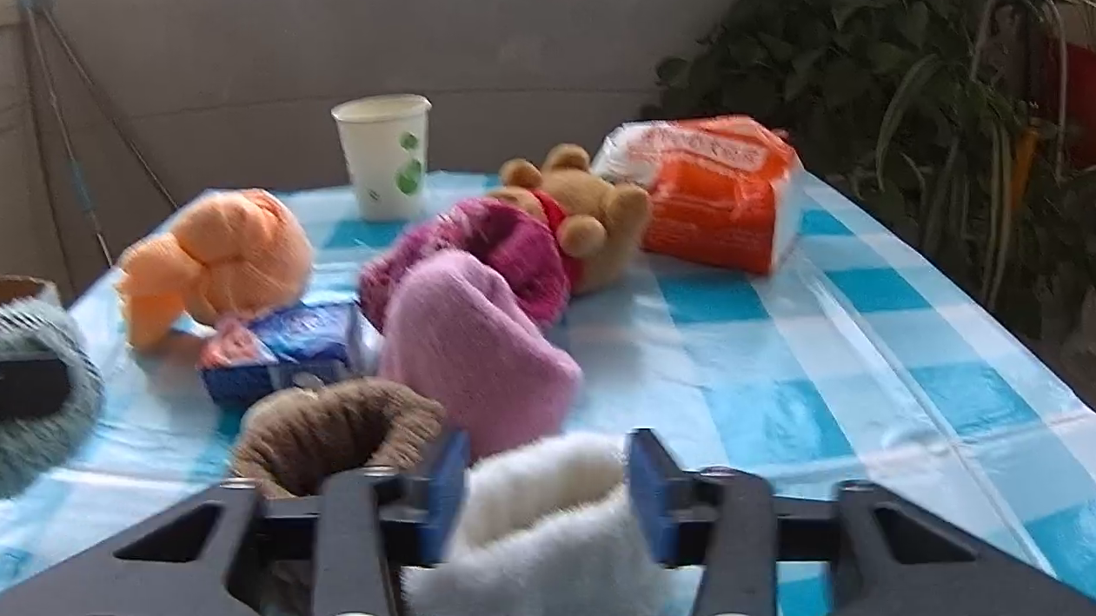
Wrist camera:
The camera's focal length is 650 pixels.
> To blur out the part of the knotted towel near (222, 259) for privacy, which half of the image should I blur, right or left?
Left
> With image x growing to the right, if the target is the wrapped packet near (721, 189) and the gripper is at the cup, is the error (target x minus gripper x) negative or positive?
Positive
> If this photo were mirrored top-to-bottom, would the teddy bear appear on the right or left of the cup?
Right
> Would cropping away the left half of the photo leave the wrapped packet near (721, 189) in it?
Yes
